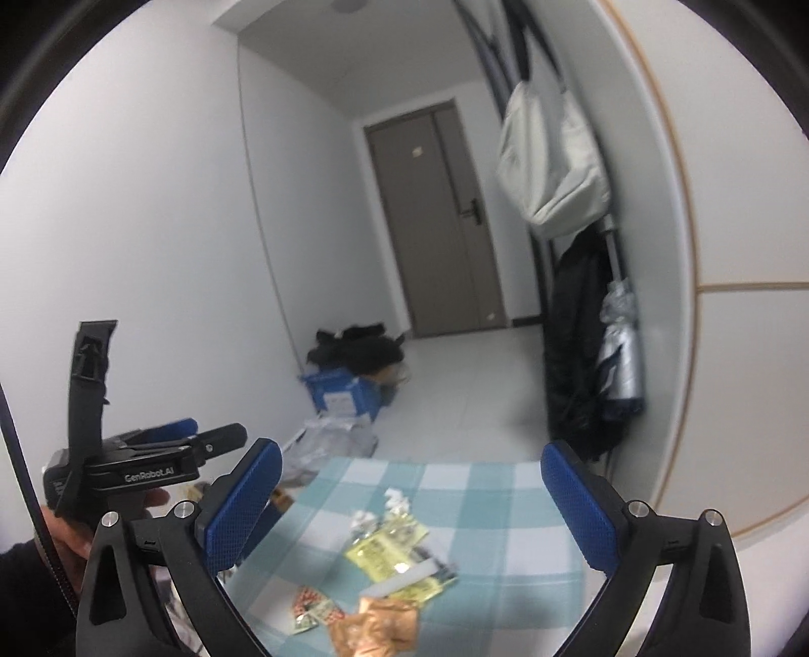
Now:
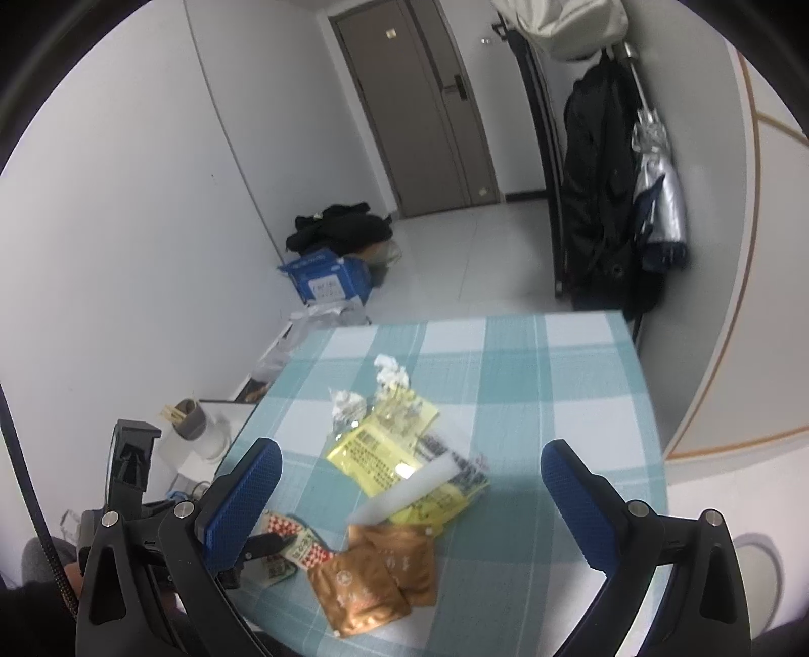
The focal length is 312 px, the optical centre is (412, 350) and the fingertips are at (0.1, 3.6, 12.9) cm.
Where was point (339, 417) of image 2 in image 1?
[356, 528]
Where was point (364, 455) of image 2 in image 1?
[373, 555]
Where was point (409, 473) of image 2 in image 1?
[404, 569]
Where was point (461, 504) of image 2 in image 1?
[437, 590]
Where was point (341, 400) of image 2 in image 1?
[359, 517]
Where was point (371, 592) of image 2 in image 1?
[372, 640]
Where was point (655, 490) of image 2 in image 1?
[573, 588]
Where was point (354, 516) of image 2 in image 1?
[363, 592]
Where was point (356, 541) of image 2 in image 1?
[363, 607]
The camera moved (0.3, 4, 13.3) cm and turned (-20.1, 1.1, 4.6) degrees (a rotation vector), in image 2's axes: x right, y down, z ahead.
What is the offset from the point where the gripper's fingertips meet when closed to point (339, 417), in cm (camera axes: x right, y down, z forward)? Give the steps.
Same point in image 1: (356, 528)
Lens distortion: too large to triangulate
Depth ~ 29.6 cm
Right of the camera ~ -7.3 cm
Down from the camera ~ 6.6 cm
From the fingertips = (right, down, depth) - fingertips = (-7.3, 6.6, 29.6) - (0.1, 3.6, 12.9) = (-7.4, 3.0, 16.7) cm
Between the fingers? no
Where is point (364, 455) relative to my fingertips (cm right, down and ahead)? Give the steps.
Same point in image 1: (373, 555)
Lens distortion: too large to triangulate
Depth ~ 25.5 cm
Right of the camera ~ -4.2 cm
Down from the camera ~ 9.0 cm
From the fingertips = (right, down, depth) - fingertips = (-4.2, 9.0, 25.5) - (0.1, 3.6, 12.9) = (-4.3, 5.4, 12.6) cm
Between the fingers? no
